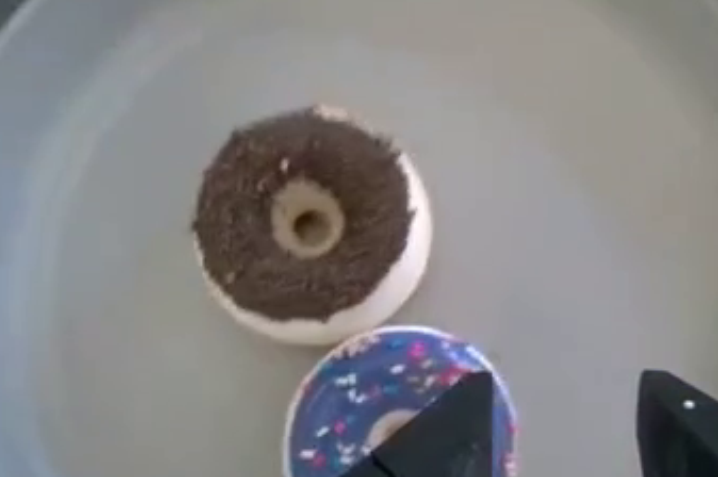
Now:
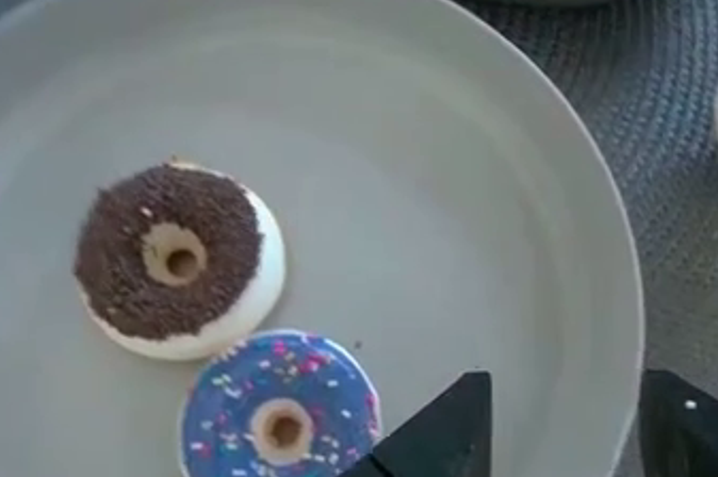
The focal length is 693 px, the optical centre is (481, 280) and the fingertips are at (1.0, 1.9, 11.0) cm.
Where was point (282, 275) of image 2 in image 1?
[424, 263]
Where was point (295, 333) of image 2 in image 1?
[433, 333]
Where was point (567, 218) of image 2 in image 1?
out of view
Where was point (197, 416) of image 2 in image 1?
[310, 418]
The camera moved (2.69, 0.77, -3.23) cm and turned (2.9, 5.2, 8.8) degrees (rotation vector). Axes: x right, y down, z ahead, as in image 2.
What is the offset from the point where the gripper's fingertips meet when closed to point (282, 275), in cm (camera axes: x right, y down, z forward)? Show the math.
In image 1: (424, 263)
Lens distortion: small
Corrected for the turn = (424, 263) rotated by (-2.9, -5.2, -8.8) degrees = (361, 312)
Parallax in x = 361 - 282 = 79 px
Pixels from centre = 361 - 481 = -120 px
Depth = (focal length · move right - pixels from centre · move ahead) / parallax = (693 · 2.69 - (-120) · (-3.23)) / 79 = (1864.17 - 387.6) / 79 = 1476.57 / 79 = 18.7 cm
Right of the camera = (x - centre x) · depth / focal length = (282 - 481) · 18.7 / 693 = -5.4 cm
Down from the camera = (y - centre y) · depth / focal length = (275 - 280) · 18.7 / 693 = -0.1 cm
From the fingertips = (right, down, depth) - fingertips = (-5.4, -0.1, 18.7) - (1.0, 1.9, 11.0) = (-6.4, -2.0, 7.7) cm
Is that point where the fingertips would close? no
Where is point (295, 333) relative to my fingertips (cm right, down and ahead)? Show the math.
In image 1: (433, 333)
Lens distortion: small
Corrected for the turn = (433, 333) rotated by (-2.9, -5.2, -8.8) degrees = (381, 381)
Parallax in x = 381 - 295 = 86 px
Pixels from centre = 381 - 481 = -100 px
Depth = (focal length · move right - pixels from centre · move ahead) / parallax = (693 · 2.69 - (-100) · (-3.23)) / 86 = (1864.17 - 323) / 86 = 1541.17 / 86 = 17.9 cm
Right of the camera = (x - centre x) · depth / focal length = (295 - 481) · 17.9 / 693 = -4.8 cm
Down from the camera = (y - centre y) · depth / focal length = (333 - 280) · 17.9 / 693 = 1.4 cm
From the fingertips = (right, down, depth) - fingertips = (-4.8, 1.4, 17.9) - (1.0, 1.9, 11.0) = (-5.8, -0.5, 6.9) cm
Is that point where the fingertips would close? no
